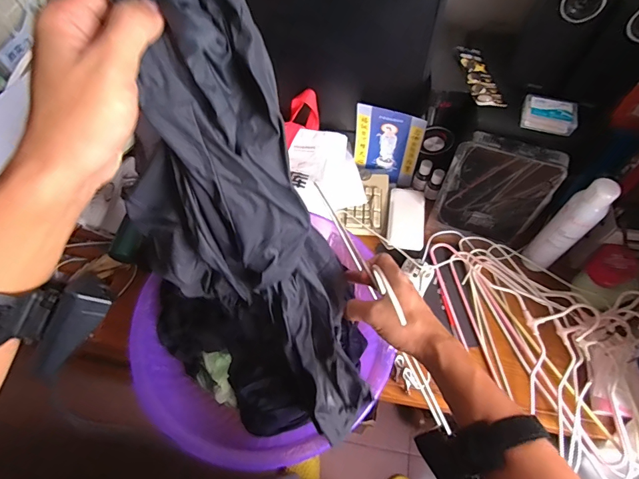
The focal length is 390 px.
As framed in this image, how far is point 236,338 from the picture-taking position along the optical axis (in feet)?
2.075

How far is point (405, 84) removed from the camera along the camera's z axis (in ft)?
2.498

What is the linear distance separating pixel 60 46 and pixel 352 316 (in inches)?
13.35

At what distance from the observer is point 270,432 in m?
0.593

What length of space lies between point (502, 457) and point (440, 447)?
0.193ft

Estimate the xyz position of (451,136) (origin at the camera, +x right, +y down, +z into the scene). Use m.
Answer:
(0.268, -0.208, 0.803)

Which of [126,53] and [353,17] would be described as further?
[353,17]

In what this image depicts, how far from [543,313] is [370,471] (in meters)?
0.917

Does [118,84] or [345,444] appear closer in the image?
[118,84]

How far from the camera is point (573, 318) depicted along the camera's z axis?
71.0cm

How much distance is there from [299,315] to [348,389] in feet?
0.506

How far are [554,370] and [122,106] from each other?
0.754 m

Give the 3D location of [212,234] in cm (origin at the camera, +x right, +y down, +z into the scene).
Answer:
(-9.8, -0.4, 35.8)

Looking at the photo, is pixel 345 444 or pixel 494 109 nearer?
pixel 494 109

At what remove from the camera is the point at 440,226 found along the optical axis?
2.834 feet

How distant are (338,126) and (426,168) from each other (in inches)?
8.42

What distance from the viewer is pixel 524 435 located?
318 millimetres

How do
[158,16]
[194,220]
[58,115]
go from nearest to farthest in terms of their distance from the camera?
1. [58,115]
2. [158,16]
3. [194,220]

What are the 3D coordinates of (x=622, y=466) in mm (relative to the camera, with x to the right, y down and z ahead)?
(476, 358, 621)

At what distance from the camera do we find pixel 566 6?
575 millimetres

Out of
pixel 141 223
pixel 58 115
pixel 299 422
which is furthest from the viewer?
pixel 299 422

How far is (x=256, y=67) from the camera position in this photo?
0.249 meters

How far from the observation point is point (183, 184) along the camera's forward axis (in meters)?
0.324
